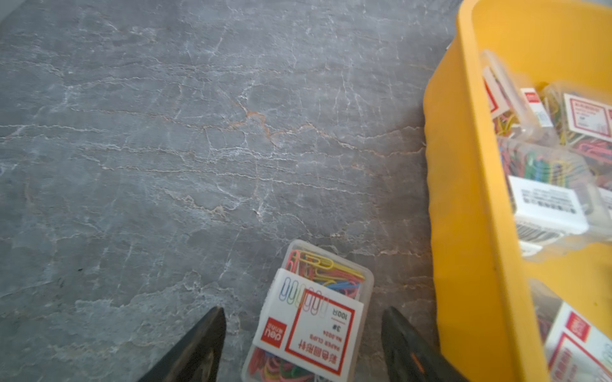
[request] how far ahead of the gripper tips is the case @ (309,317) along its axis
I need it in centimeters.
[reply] ~0.9 cm
